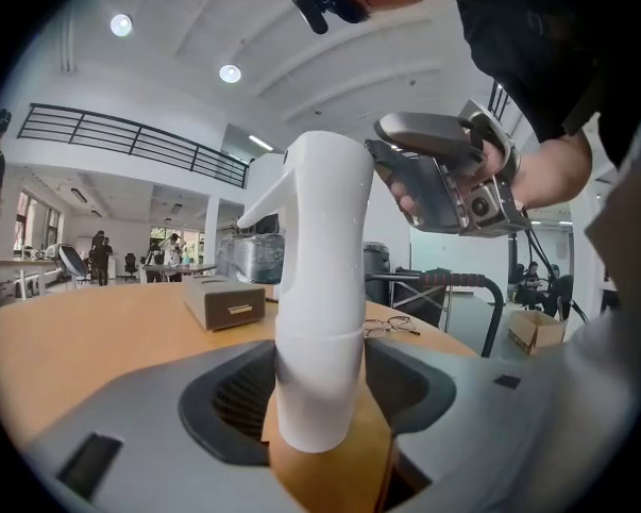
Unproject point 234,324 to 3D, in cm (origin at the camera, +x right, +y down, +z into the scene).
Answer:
(-18.5, 14.5, 30.6)

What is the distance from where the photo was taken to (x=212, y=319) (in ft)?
0.886

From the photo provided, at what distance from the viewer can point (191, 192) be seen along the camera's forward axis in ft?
11.346

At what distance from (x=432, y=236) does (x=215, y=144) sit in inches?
293.84

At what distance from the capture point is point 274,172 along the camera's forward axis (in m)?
3.973

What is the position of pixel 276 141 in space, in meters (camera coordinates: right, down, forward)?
(-1.805, -4.810, 5.728)

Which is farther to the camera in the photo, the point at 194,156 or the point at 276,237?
the point at 194,156

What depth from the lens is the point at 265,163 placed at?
13.988 ft

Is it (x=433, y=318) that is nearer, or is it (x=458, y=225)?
(x=458, y=225)

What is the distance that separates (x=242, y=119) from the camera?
14.277ft

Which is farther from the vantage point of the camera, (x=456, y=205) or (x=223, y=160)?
(x=223, y=160)

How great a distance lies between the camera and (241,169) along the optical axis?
15.636ft

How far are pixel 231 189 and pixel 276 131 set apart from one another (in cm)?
355.2

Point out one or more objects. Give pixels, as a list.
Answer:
- bottle (320,308)

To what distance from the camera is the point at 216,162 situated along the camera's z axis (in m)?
4.035

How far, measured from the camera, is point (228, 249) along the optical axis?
58.28 inches

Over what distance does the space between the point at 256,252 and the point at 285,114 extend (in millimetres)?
6874

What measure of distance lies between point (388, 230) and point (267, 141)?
19.635 feet
